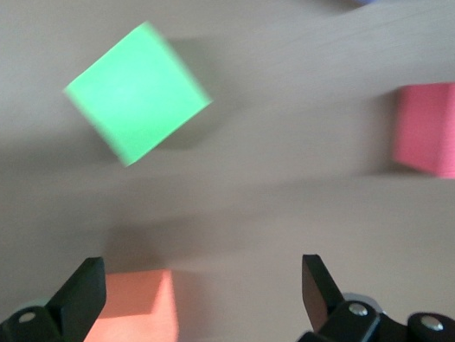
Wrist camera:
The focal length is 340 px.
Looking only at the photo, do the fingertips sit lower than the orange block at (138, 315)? No.
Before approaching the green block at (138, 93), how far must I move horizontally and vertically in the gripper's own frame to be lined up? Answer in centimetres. It's 4.2 cm left and 8.3 cm up in the gripper's frame.
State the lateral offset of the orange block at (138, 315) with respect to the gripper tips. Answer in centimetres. Around 4.6 cm left.
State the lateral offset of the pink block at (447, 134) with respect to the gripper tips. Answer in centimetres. Around 15.4 cm right.
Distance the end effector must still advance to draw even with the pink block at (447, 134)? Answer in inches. The pink block at (447, 134): 2.2 in.
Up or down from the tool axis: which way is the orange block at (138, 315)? Move the gripper down.
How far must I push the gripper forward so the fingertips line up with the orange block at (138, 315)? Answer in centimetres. 4.7 cm or so.
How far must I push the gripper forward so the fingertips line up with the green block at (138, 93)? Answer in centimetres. Roughly 5.0 cm.
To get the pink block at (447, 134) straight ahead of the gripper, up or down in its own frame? For pointing at the pink block at (447, 134), the required vertical shift in gripper coordinates is up.
